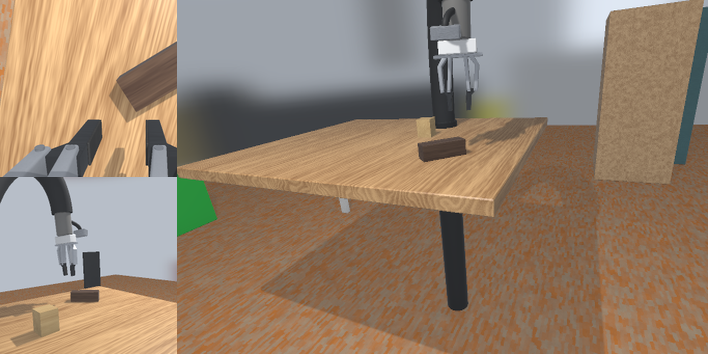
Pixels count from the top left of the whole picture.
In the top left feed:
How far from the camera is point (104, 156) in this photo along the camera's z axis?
260 mm

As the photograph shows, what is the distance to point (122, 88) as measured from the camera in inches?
7.99

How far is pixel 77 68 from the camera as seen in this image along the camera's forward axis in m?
0.247

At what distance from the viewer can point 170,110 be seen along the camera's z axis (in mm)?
230

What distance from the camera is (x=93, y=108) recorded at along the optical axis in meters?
0.252

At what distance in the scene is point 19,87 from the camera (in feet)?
0.877
